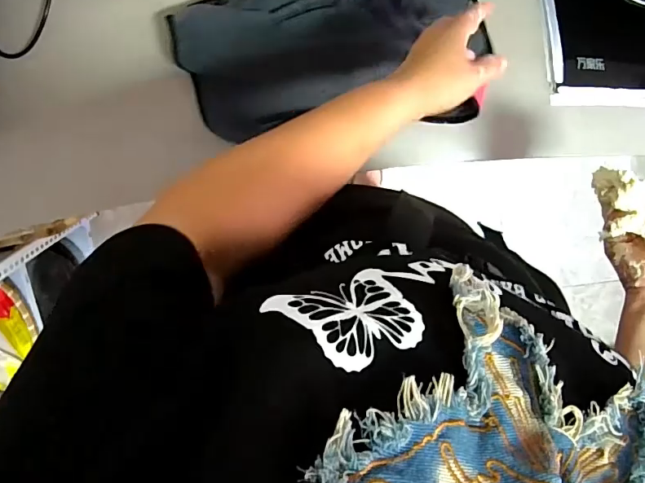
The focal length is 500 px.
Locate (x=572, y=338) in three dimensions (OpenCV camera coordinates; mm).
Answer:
(129, 45, 231)

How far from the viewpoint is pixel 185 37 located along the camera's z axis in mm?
529

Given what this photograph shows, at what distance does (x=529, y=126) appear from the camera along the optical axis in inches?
23.97

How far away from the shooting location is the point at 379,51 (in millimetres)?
560

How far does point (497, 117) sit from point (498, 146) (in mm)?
45

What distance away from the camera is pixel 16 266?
931mm

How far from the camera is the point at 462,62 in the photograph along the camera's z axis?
15.74 inches

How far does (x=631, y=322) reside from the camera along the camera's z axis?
39.0cm

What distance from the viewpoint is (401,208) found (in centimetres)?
35.4

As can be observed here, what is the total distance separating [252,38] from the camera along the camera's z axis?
1.761ft

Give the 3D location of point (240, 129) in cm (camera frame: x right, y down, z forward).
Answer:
(-9.4, -13.4, 57.9)

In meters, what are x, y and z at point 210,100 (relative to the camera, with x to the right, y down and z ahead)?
(-0.126, -0.167, 0.561)

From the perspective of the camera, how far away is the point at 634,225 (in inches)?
16.13
